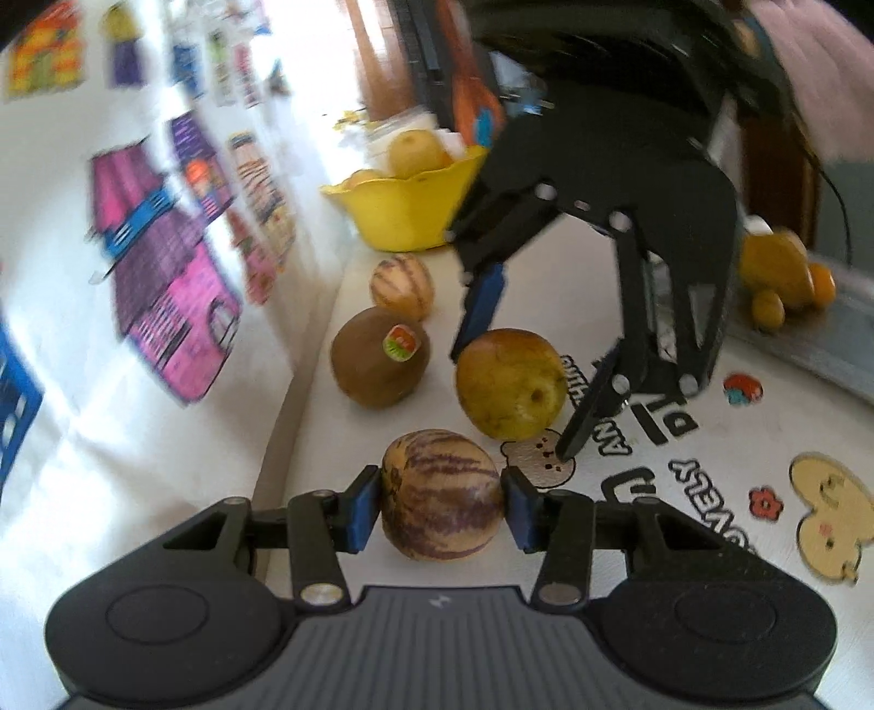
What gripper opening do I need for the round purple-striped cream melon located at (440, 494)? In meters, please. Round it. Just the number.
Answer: 0.04
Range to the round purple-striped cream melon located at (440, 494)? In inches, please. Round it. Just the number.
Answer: 5
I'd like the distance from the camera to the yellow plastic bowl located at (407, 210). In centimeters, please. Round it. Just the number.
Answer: 39
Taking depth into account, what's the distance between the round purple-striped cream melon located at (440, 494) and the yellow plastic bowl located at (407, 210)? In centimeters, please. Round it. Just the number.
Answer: 33
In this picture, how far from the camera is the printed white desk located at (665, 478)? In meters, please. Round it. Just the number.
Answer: 0.16
